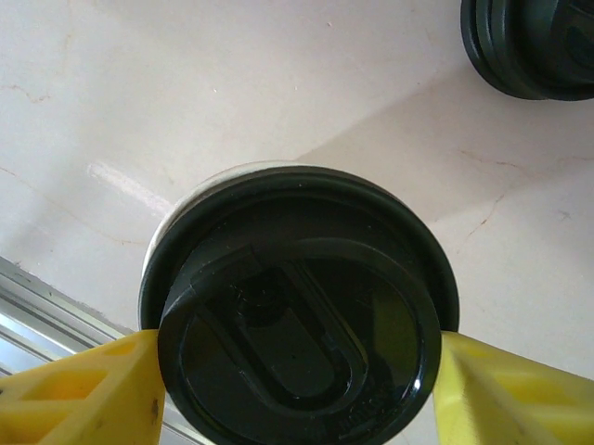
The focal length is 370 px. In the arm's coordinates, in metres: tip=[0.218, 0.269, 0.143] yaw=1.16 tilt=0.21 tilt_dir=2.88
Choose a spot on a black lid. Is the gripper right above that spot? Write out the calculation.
Black lid: at (300, 336)
Going straight down, the gripper lands at: (300, 350)
Gap right in the image ≈ 0.000 m
Gap up in the image ≈ 0.004 m
Image right, in the arm's axes = (cos(yaw), sin(yaw)) = (cos(1.16), sin(1.16)) = (0.399, 0.917)
Image up, in the arm's axes = (-sin(yaw), cos(yaw)) = (-0.917, 0.399)
Move = gap right × image right + gap up × image up = 0.000 × (0.399, 0.917) + 0.004 × (-0.917, 0.399) = (-0.004, 0.002) m
Goal = tip + move = (0.218, 0.269) + (-0.004, 0.002) = (0.214, 0.271) m
Length of the move = √((-0.004)² + 0.002²) = 0.004 m
Lined up (within 0.02 m)? 0.004 < 0.02, so yes
